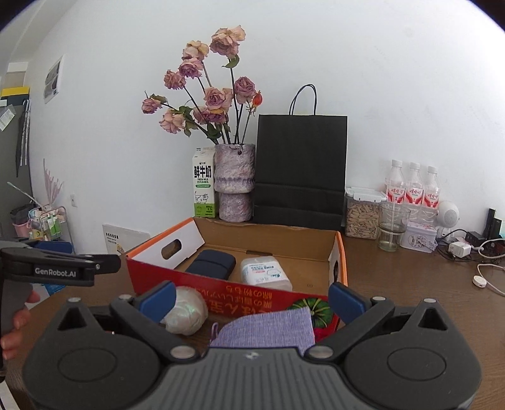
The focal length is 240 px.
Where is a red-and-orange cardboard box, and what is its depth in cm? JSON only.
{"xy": [311, 256], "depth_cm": 48.5}
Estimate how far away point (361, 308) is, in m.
0.09
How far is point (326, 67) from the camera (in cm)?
57.9
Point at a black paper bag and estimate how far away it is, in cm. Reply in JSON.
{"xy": [300, 151], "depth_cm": 60.0}
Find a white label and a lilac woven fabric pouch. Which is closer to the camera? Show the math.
White label: at (255, 273), depth ≈ 35.4 cm
Lilac woven fabric pouch: at (284, 328), depth ≈ 21.3 cm
Depths: 21.3 < 35.4
Closer to the camera: lilac woven fabric pouch
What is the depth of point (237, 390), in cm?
4.2
